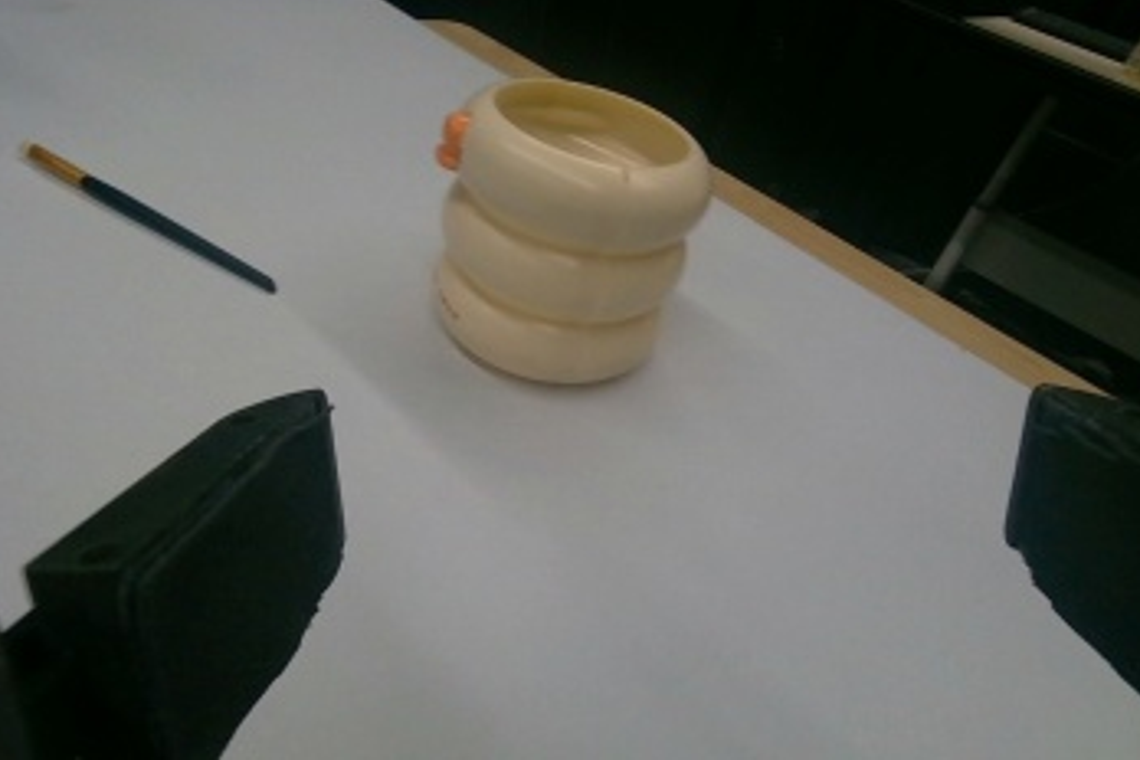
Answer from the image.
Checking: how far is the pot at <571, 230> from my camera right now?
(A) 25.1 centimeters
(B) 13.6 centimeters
(A) 25.1 centimeters
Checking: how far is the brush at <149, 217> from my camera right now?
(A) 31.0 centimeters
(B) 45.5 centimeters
(A) 31.0 centimeters
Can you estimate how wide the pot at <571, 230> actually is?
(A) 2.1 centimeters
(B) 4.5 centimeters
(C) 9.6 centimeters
(C) 9.6 centimeters
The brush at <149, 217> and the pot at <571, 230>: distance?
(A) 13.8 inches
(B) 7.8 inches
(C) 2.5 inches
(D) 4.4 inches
(B) 7.8 inches
